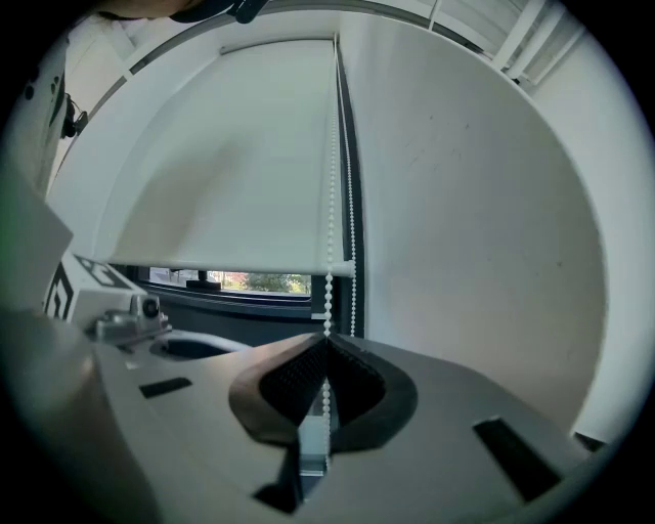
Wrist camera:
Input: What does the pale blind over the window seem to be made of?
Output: Fabric
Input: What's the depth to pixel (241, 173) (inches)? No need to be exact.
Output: 9 inches.
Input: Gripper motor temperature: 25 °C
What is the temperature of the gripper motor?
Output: 25 °C
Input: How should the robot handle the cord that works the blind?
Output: Grip it lightly and pull it straight down slowly, without jerking it.
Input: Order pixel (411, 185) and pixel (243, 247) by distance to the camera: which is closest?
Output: Pixel (411, 185).
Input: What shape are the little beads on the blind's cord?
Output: Round
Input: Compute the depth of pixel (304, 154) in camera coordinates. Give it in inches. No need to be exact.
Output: 9 inches.
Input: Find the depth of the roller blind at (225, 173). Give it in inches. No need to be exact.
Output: 9 inches.
